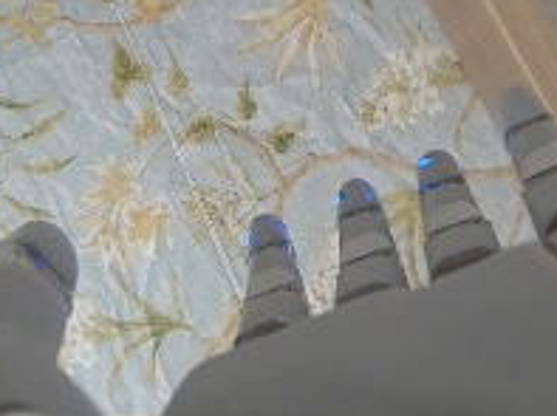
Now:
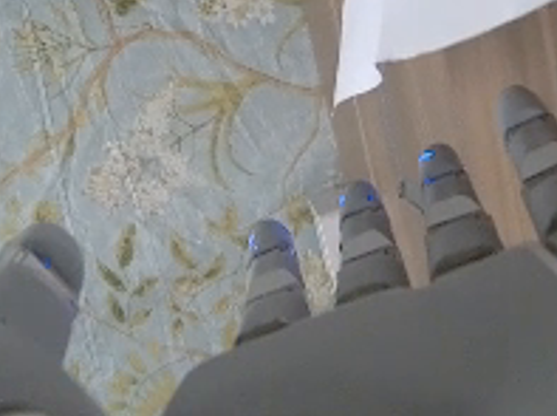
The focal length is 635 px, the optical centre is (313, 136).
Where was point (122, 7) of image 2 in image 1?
[282, 144]
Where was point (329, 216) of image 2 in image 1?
out of view
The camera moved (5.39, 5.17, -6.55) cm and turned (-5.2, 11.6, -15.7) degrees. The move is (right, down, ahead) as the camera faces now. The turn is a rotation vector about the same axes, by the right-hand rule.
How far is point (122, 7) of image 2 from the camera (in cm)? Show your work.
Same point in image 1: (282, 144)
Lens distortion: small, but non-square pixels can throw off triangulation
Depth by eye ~ 67.3 cm
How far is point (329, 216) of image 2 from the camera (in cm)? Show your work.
Same point in image 1: out of view, so can't triangulate
Depth by eye ~ 65.4 cm
